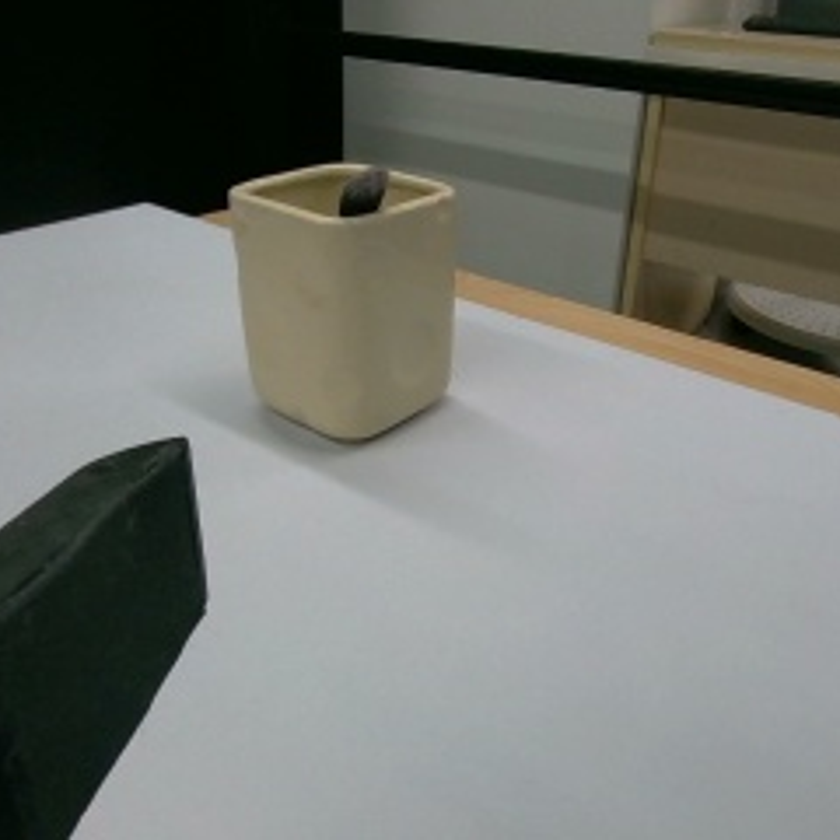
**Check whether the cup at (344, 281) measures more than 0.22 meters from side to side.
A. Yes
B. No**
B

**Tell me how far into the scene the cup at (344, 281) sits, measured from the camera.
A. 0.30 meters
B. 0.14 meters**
A

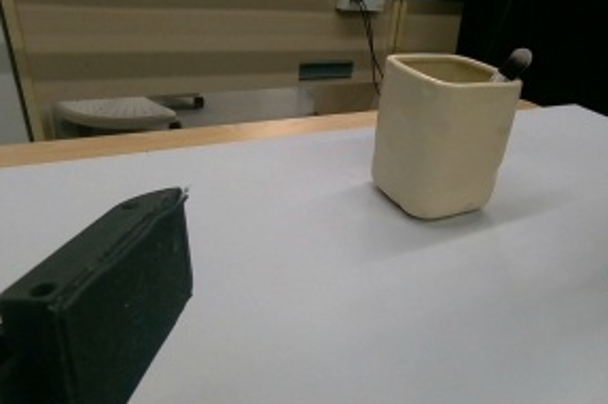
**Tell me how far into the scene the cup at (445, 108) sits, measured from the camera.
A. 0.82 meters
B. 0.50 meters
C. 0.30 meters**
C

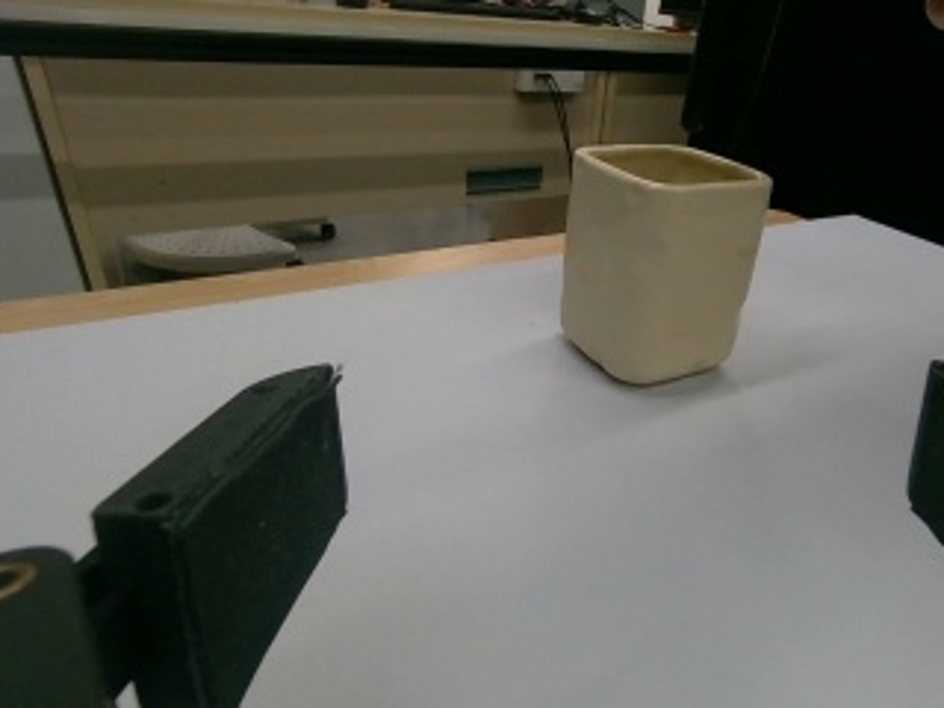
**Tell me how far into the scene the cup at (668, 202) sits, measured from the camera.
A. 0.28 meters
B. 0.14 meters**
A

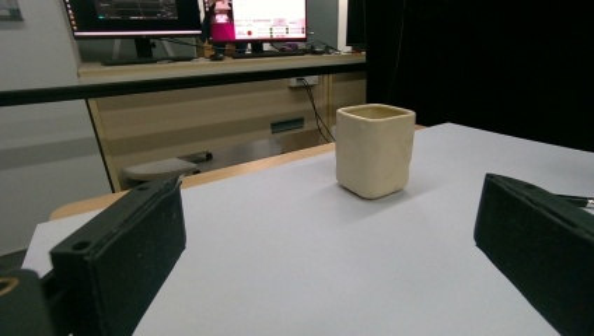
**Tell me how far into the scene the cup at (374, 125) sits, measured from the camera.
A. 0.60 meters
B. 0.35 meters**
B

